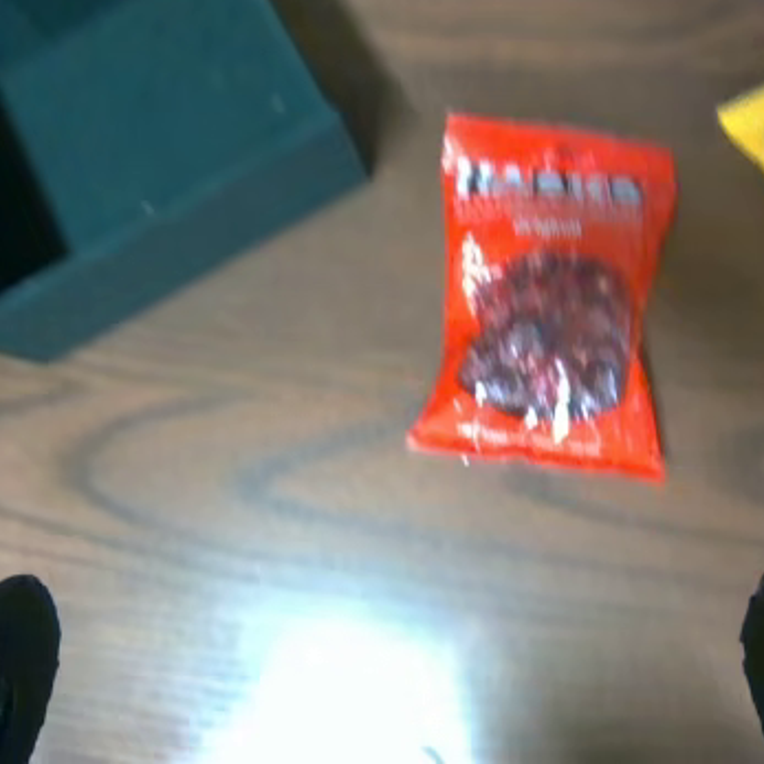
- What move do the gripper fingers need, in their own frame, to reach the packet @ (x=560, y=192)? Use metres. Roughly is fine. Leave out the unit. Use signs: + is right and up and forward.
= (0.08, 0.01, 0.27)
